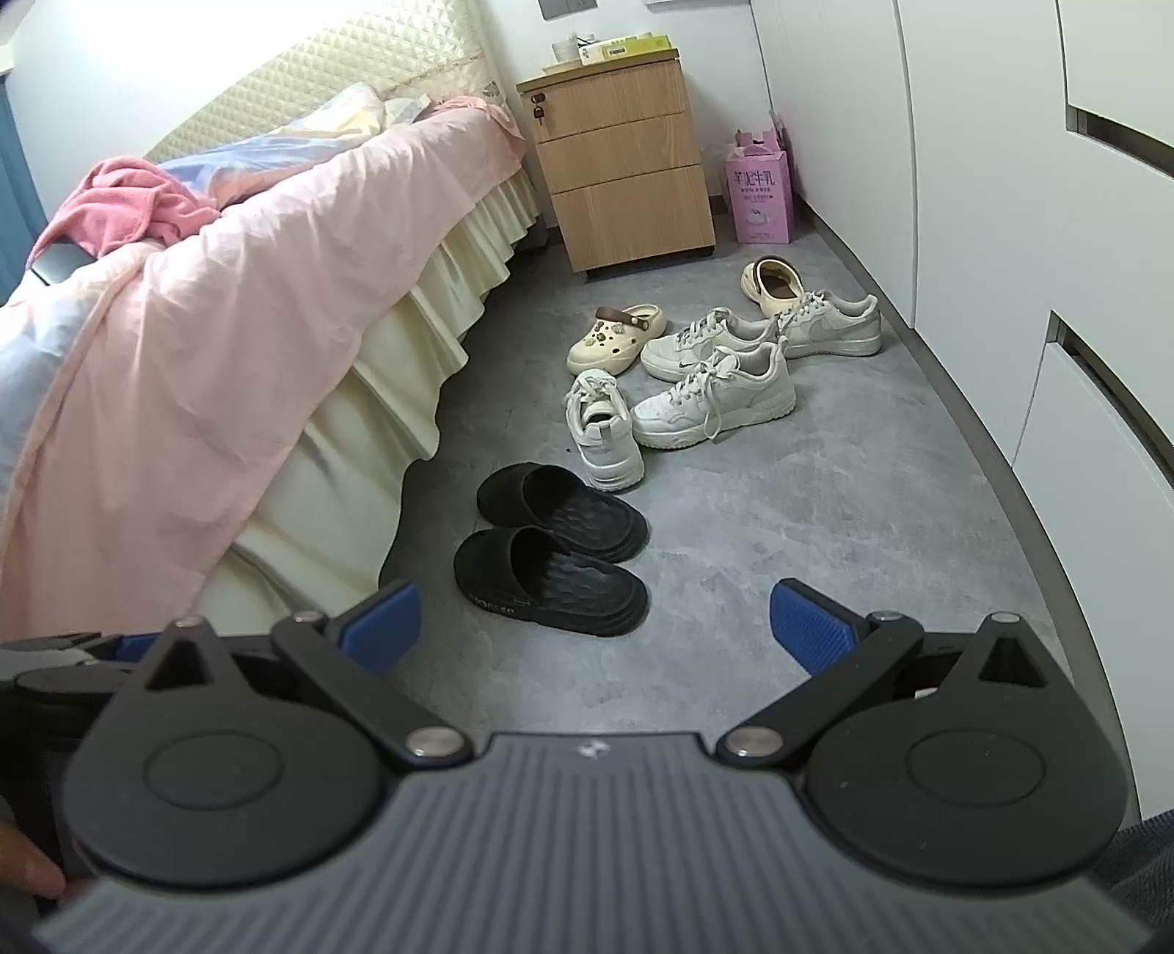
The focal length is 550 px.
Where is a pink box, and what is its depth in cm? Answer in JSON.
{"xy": [756, 170], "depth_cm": 128.3}
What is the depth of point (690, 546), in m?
0.719
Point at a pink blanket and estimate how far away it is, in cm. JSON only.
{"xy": [161, 213], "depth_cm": 50.7}
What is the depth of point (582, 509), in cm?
77.9
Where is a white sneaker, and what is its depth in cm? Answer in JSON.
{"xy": [596, 409], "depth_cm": 84.9}
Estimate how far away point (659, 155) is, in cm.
120.6
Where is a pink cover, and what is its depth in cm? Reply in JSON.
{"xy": [205, 369], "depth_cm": 42.1}
